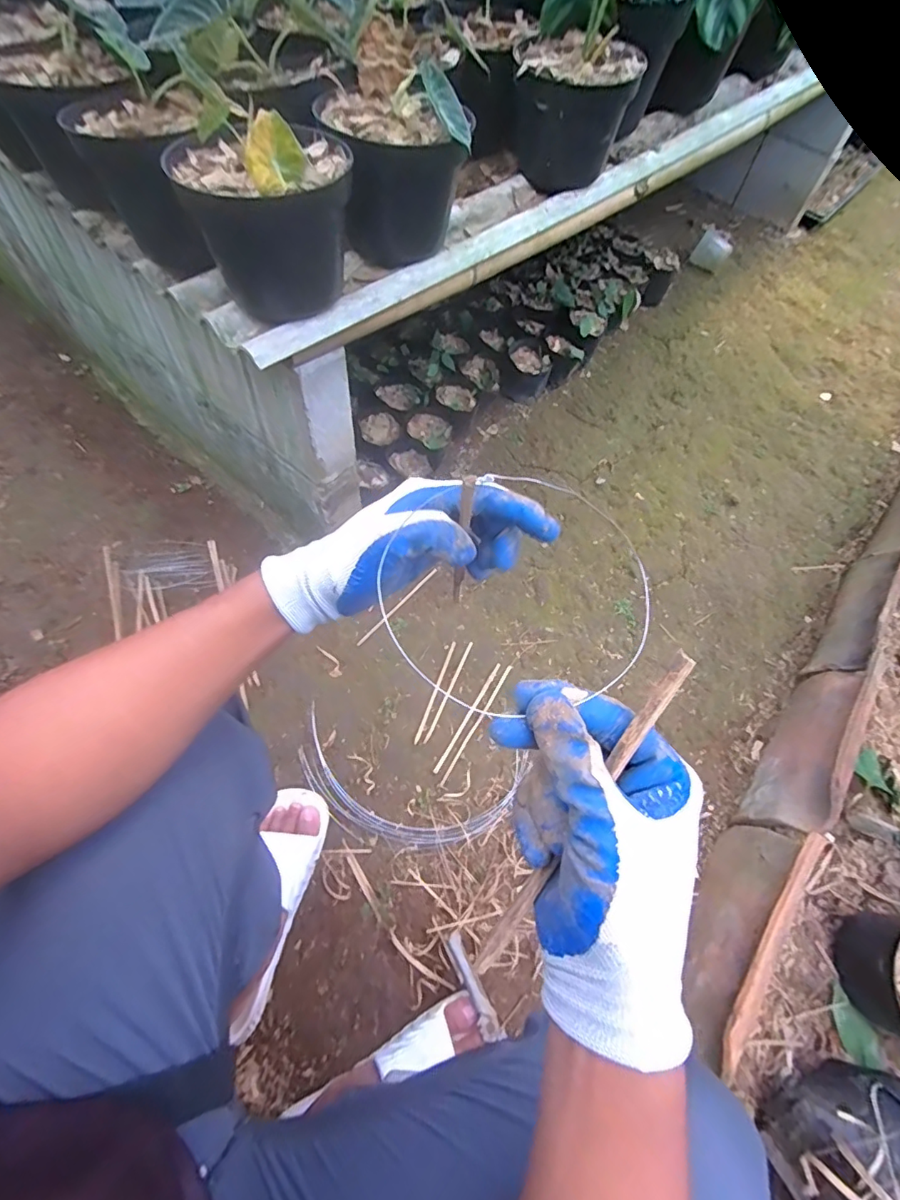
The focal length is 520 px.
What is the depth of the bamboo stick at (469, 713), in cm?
83.1
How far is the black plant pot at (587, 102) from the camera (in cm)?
71.7
